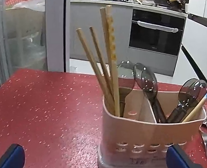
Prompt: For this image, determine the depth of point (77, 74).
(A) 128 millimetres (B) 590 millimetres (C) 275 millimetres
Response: B

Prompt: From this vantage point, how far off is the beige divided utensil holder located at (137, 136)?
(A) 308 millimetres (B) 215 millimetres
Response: B

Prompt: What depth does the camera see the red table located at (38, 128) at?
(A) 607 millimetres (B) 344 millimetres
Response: B

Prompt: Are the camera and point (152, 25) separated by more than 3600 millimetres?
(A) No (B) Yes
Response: A

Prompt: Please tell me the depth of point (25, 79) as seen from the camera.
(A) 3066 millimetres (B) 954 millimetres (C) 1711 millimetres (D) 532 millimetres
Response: D

